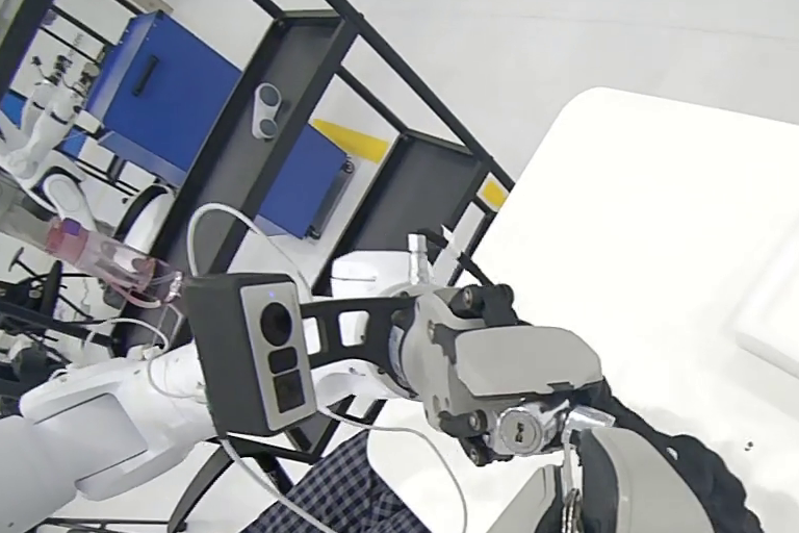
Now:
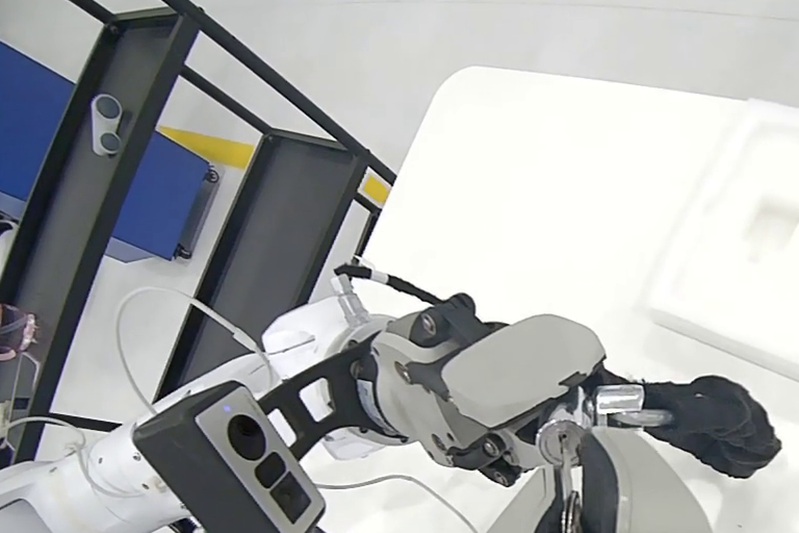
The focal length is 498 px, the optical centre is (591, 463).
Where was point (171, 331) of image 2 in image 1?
hidden
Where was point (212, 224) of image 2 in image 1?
[343, 210]
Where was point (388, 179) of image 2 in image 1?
[507, 186]
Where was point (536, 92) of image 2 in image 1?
[656, 116]
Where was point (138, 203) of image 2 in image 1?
[282, 184]
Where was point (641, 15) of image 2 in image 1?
[769, 46]
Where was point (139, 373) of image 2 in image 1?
hidden
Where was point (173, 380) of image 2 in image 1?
hidden
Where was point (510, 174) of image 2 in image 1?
[620, 191]
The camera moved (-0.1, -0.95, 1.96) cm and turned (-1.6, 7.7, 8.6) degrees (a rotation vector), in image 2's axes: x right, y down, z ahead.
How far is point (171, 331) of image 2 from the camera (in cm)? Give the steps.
Match in image 1: hidden, so can't triangulate
Depth by eye ≈ 178.2 cm
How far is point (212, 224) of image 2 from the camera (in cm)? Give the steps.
Match in image 1: (343, 210)
Lens distortion: too large to triangulate
Depth by eye ≈ 175.0 cm
